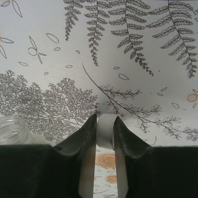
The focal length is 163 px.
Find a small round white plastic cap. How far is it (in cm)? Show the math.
Position in the image: (106, 132)
Opposite edges: (103, 147), (107, 113)
Span in the image = sqrt((107 - 103)**2 + (147 - 113)**2) = 34 px
Actual span ~ 3.0 cm
Distance = focal length * actual span / span in the image = 163 * 3.0 / 34 = 14.4 cm
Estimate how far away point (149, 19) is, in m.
0.103
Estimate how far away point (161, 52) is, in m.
0.114
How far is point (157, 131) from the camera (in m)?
0.156
